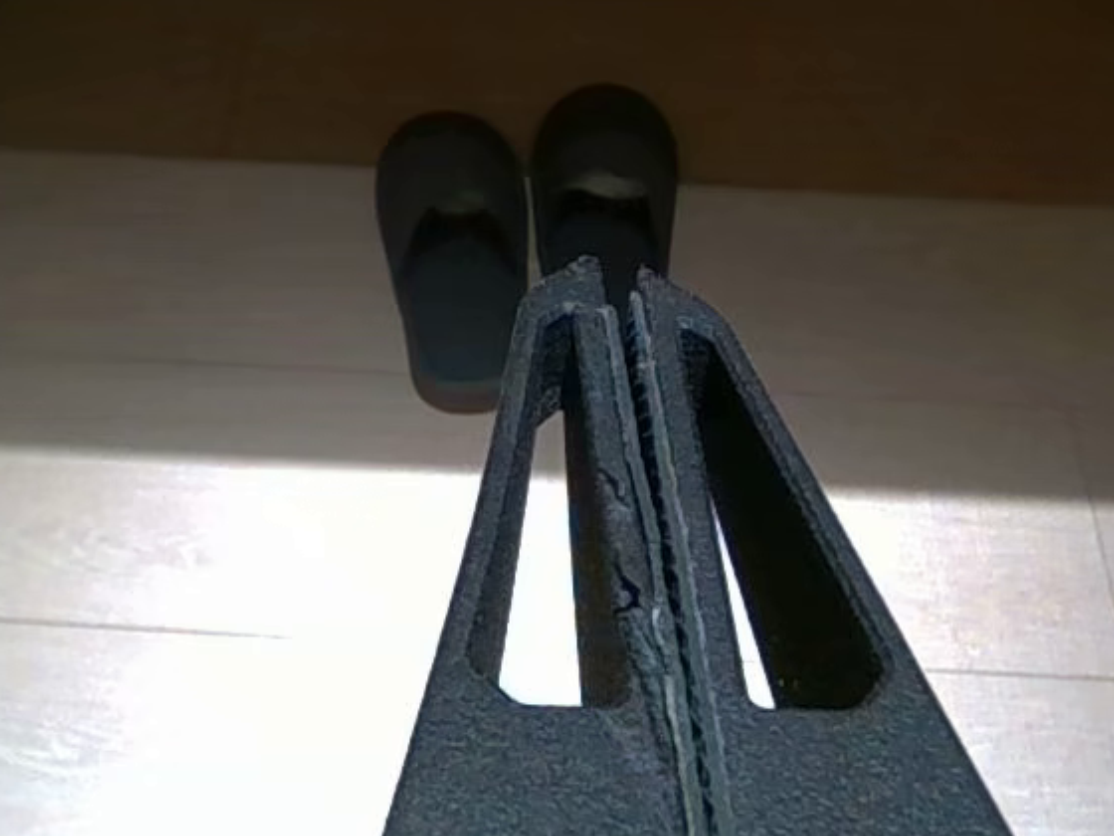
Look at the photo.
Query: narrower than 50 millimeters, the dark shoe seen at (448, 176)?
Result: no
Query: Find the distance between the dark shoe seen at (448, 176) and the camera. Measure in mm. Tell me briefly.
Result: It's 922 millimeters away.
